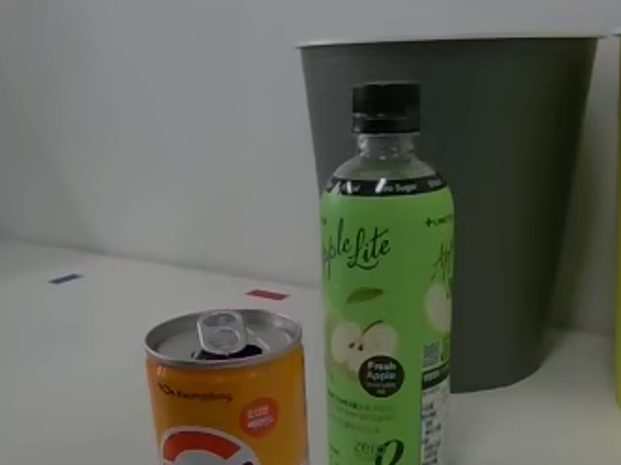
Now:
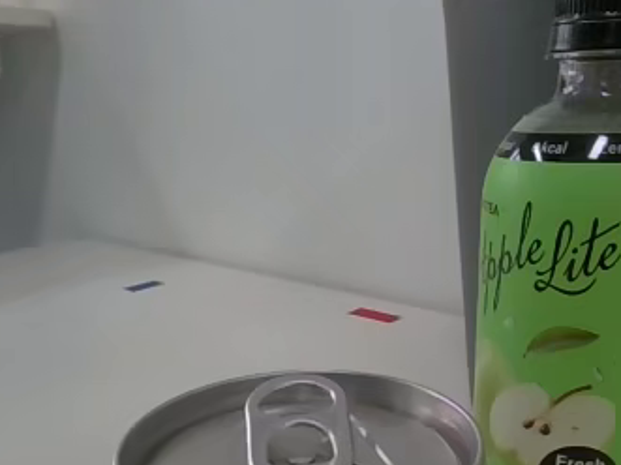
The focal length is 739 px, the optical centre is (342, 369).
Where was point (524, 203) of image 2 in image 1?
[339, 218]
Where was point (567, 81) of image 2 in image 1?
[361, 149]
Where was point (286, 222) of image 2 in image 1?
[187, 220]
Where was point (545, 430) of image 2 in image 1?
[360, 348]
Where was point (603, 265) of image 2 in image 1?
[382, 252]
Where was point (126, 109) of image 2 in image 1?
[36, 122]
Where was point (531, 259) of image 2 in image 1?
[345, 250]
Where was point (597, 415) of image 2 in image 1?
[388, 336]
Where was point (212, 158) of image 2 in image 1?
[120, 165]
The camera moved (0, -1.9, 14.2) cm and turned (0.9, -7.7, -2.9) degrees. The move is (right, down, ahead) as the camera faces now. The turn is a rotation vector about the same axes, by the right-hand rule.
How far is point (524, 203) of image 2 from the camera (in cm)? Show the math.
Same point in image 1: (339, 218)
Lens distortion: small
With the camera's turn undone = (339, 218) rotated by (-0.9, 7.7, 2.9) degrees = (446, 231)
Shift in x = 446 − 524 = -78 px
Pixels from centre = 446 − 342 = 104 px
Depth = (focal length × move right − pixels from centre × move ahead) ÷ shift = (739 × 0 − 104 × 14.2) ÷ (-78) = (0 − 1476.8) ÷ (-78) = -1476.8 ÷ (-78) = 18.9 cm
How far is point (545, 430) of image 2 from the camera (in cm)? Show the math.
Same point in image 1: (360, 348)
Lens distortion: small
With the camera's turn undone = (360, 348) rotated by (-0.9, 7.7, 2.9) degrees = (461, 363)
Shift in x = 461 − 545 = -84 px
Pixels from centre = 461 − 342 = 119 px
Depth = (focal length × move right − pixels from centre × move ahead) ÷ shift = (739 × 0 − 119 × 14.2) ÷ (-84) = (0 − 1689.8) ÷ (-84) = -1689.8 ÷ (-84) = 20.1 cm
